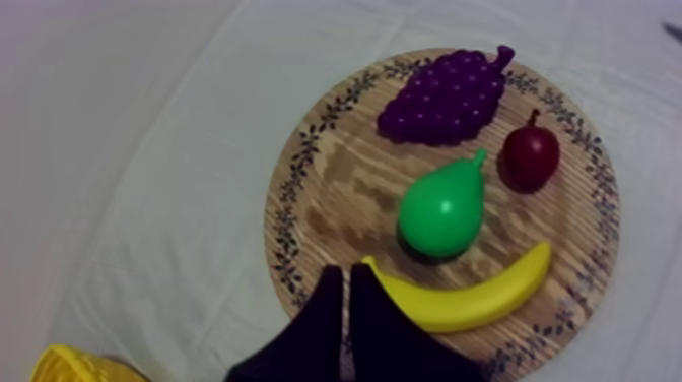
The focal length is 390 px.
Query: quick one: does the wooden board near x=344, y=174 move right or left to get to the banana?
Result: Right
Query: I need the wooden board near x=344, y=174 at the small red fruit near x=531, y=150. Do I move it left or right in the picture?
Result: Right
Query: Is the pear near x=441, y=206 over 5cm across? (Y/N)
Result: Y
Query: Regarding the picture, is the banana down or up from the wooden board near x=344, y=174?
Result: Down
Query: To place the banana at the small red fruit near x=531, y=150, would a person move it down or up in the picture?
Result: Up
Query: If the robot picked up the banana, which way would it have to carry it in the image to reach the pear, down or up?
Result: Up
